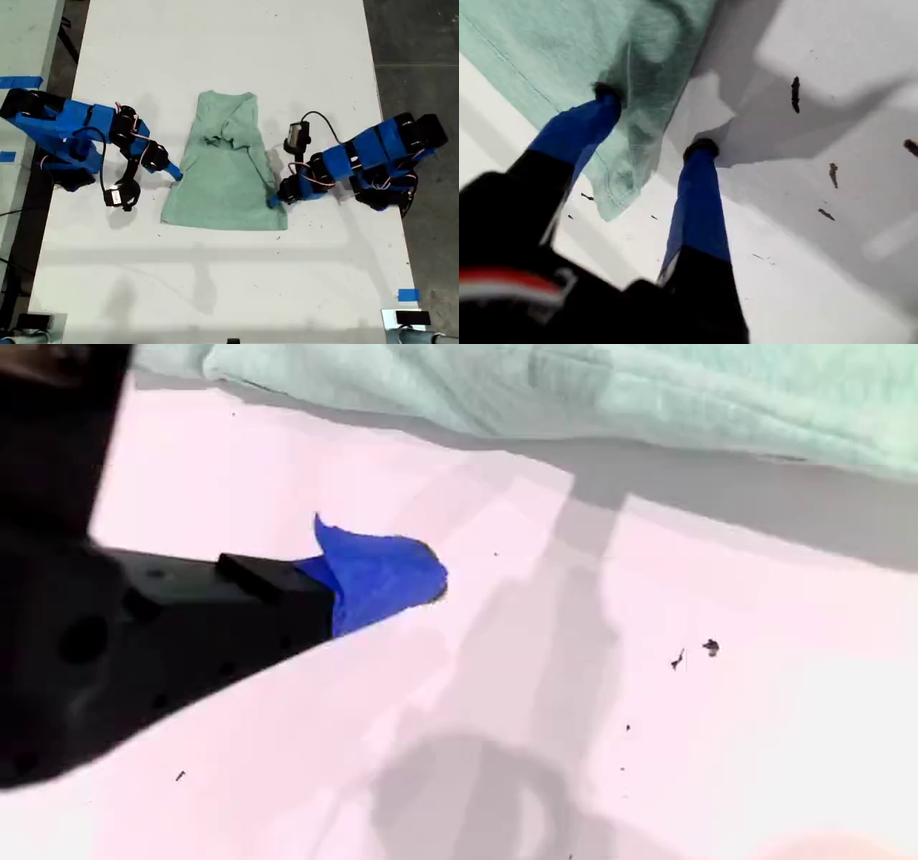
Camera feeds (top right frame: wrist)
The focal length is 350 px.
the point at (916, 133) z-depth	4.3 in
